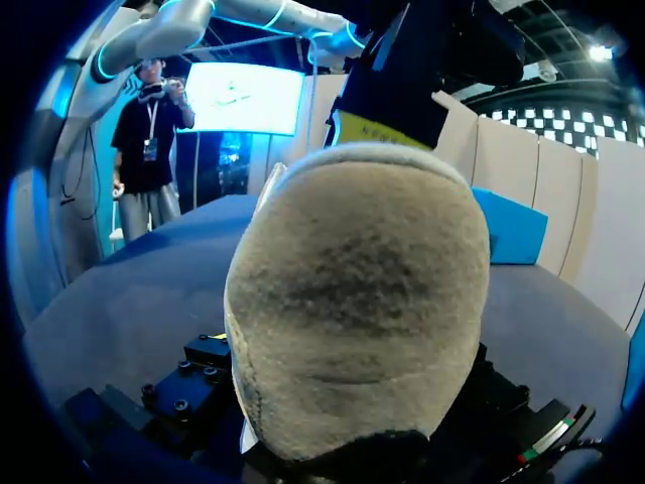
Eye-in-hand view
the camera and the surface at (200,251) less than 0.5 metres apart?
yep

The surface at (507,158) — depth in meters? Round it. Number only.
1.5

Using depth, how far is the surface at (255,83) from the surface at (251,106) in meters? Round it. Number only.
0.2

